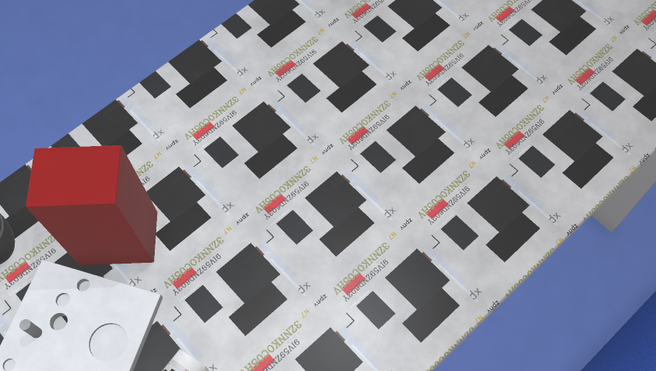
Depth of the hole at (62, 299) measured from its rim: 0.6 cm
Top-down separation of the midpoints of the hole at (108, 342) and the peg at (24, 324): 9.6 cm
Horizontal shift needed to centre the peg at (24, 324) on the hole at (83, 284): 8.3 cm
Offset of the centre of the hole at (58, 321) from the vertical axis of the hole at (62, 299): 3.0 cm
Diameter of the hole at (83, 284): 1.8 cm
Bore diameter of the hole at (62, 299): 1.9 cm
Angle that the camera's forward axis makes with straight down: 26°
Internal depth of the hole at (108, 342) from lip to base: 0.5 cm
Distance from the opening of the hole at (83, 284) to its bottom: 1.0 cm
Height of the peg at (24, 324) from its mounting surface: 4.1 cm
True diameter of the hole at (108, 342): 5.0 cm
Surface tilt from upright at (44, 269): 90°
